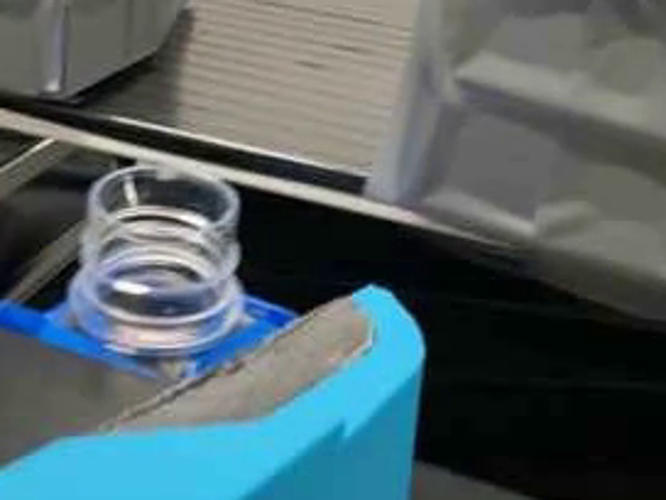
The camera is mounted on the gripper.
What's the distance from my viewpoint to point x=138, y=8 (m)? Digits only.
0.366
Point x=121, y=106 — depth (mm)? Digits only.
348
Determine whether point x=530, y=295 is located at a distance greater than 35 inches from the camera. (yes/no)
no
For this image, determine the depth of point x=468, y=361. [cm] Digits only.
47.7
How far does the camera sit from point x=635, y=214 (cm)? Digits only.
27.3
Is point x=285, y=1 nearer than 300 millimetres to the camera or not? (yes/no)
no
